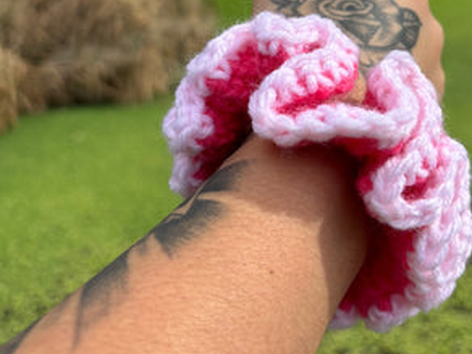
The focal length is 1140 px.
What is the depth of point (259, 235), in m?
0.350
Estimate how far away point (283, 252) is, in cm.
34.6
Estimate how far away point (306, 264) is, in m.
0.348
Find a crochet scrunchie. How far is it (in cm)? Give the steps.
Position in the image: (374, 134)
Edges: (215, 37), (464, 264)
Size in pixels = √((464 - 215)² + (264 - 37)²) = 337 px
True size ≈ 11.5 cm
Depth = focal length × true size / size in pixels = 1140 × 11.5 / 337 = 38.9 cm
